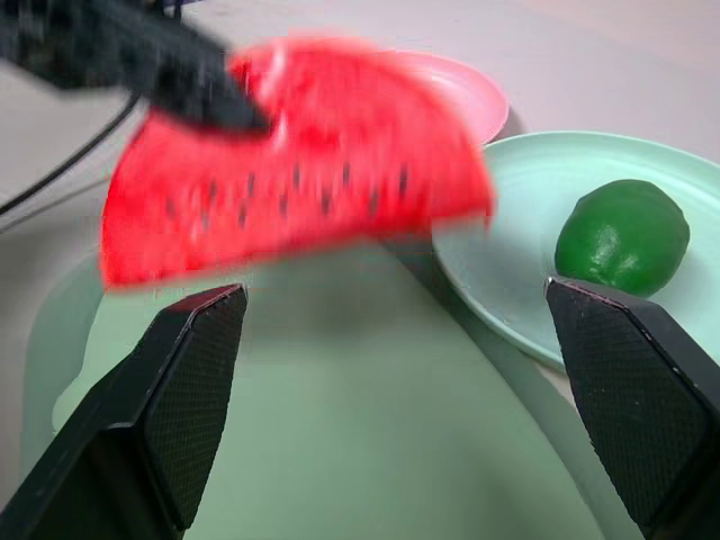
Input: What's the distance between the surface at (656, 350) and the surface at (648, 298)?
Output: 17.7 cm
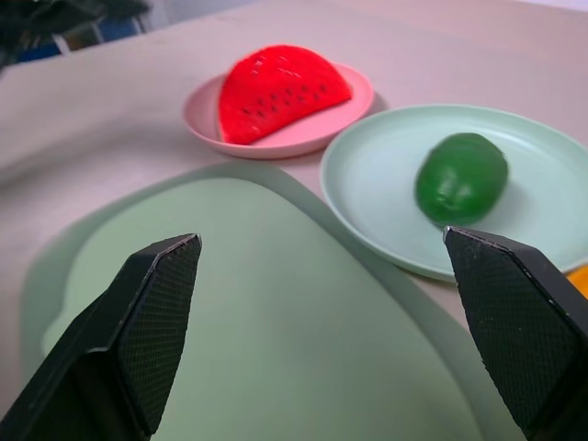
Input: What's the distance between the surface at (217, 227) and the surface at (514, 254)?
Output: 20.7 cm
